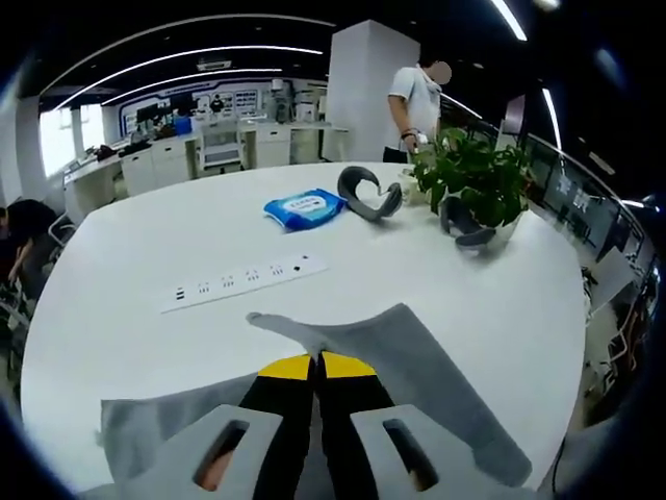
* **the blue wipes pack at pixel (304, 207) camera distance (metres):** 0.494
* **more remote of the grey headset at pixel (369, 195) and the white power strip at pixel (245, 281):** grey headset
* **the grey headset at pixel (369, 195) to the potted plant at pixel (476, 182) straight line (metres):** 0.330
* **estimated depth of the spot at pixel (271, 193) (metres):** 0.610
